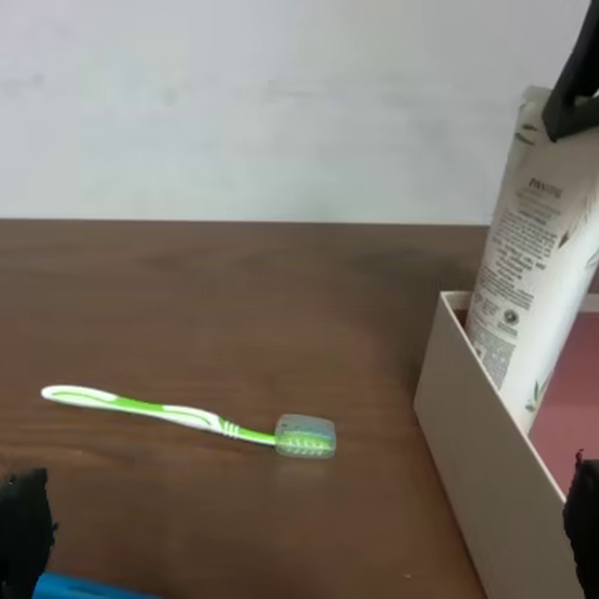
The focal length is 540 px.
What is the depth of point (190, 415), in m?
0.33
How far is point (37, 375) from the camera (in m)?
0.37
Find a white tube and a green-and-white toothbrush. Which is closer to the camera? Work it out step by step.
White tube: at (569, 177), depth ≈ 23.3 cm
Green-and-white toothbrush: at (303, 440), depth ≈ 31.9 cm
Compare the depths: 23.3 < 31.9
Closer to the camera: white tube
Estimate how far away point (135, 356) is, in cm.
39.5
